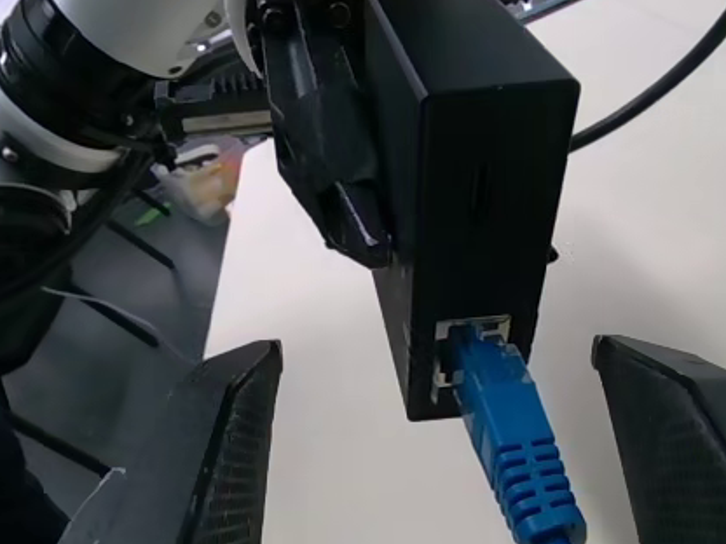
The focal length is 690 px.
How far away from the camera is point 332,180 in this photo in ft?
0.39

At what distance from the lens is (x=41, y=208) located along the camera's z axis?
0.26 m

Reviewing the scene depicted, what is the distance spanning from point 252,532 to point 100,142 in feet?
0.67

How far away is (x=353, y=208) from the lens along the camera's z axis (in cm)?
11.8

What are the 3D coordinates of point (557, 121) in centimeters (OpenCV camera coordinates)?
(2.6, -2.0, 9.4)

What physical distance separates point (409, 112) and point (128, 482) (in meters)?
0.06

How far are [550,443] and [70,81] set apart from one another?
19.8cm

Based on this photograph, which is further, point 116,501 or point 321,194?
point 321,194

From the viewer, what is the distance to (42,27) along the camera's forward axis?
8.57 inches

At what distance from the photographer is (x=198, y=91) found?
0.19 m

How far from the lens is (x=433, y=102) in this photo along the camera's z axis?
3.55 inches

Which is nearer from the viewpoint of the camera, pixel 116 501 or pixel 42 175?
pixel 116 501

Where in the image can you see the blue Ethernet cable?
(527,475)

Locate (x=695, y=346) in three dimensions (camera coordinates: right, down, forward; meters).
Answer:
(0.131, 0.029, 0.269)

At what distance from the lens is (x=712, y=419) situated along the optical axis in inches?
2.74

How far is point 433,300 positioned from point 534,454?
0.097 ft

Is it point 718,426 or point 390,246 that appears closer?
point 718,426

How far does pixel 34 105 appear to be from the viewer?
23.2cm
